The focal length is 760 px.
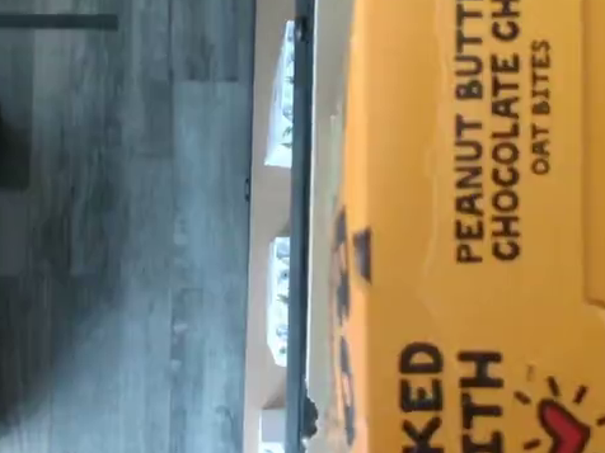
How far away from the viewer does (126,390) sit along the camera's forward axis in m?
0.959

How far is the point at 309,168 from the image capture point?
0.913 ft

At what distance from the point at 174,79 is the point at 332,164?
767 mm

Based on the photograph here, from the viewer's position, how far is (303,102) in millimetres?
293

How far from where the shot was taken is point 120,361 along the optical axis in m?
0.960

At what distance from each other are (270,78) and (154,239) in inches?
9.90

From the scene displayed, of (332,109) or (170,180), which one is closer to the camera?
(332,109)

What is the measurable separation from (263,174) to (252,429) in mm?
301

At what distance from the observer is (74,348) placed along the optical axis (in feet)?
3.136

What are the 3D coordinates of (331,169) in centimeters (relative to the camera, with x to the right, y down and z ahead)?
(1.0, -1.9, 26.0)

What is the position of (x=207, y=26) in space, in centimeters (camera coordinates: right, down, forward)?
(-12.3, -26.0, 99.5)

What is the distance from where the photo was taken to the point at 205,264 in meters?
0.979

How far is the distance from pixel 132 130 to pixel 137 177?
6.0cm

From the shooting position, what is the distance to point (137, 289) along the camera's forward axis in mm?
968

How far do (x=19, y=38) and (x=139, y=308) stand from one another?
1.217 ft

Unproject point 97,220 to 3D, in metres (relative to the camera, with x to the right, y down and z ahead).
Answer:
(-0.258, -0.008, 0.967)

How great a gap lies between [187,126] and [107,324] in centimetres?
26.9

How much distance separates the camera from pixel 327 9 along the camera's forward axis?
26.6cm

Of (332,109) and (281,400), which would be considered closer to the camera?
(332,109)

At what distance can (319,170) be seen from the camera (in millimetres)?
262

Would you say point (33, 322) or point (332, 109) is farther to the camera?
point (33, 322)
